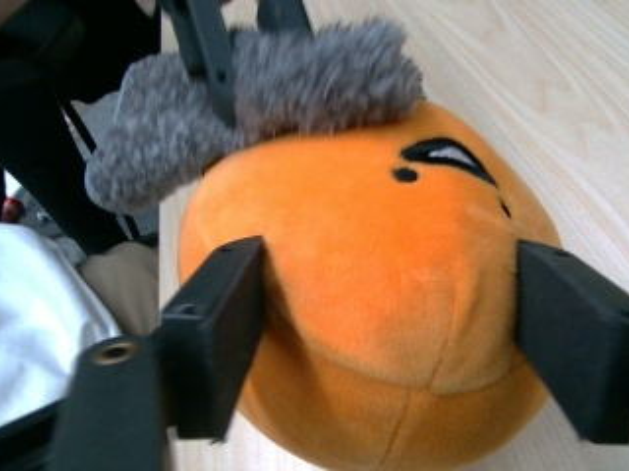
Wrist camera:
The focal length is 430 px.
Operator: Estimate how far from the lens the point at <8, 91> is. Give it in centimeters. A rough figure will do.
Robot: 36 cm
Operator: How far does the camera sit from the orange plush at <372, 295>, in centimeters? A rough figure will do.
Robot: 9 cm
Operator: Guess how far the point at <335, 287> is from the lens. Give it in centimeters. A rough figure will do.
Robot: 10 cm
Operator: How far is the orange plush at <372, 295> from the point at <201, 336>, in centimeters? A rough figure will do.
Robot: 4 cm
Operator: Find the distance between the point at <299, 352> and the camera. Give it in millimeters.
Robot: 85 mm
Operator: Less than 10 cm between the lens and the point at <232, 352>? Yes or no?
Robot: yes
